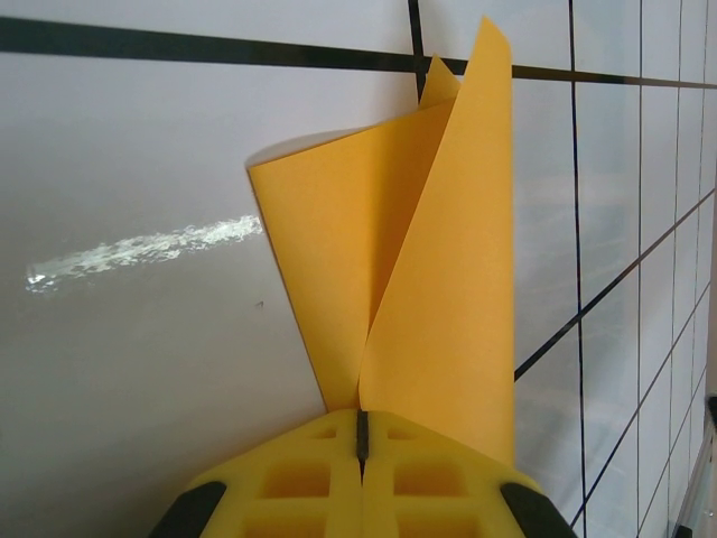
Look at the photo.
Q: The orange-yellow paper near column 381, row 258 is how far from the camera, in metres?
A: 0.097 metres.
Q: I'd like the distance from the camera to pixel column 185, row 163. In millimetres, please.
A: 68 millimetres.
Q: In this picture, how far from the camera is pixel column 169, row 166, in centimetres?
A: 6.6 centimetres.
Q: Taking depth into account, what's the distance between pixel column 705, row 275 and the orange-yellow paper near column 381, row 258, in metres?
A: 0.499 metres.
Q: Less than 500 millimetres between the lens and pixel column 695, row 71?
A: Yes.
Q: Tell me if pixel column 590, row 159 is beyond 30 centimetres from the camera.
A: No.
